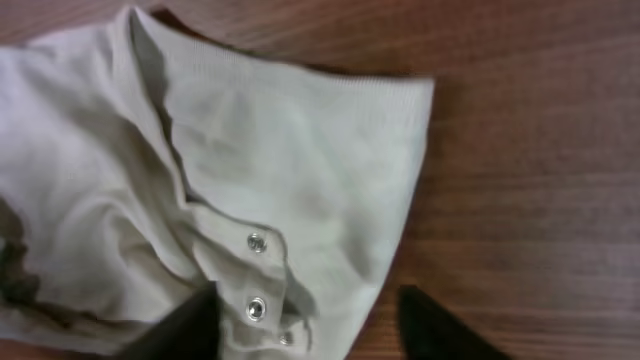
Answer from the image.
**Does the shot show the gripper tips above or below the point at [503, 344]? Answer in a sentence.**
In the shot, the gripper tips are above the point at [503, 344].

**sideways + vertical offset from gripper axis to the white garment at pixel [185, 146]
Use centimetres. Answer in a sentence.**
To line the gripper up with the white garment at pixel [185, 146] in its own frame, it should move 5.9 centimetres to the left and 2.5 centimetres up.

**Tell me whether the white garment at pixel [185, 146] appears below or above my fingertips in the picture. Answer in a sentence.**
The white garment at pixel [185, 146] appears above the fingertips in the picture.

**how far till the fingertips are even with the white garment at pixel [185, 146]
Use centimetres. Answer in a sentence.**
The axial distance from the jaws to the white garment at pixel [185, 146] is 6.4 centimetres.

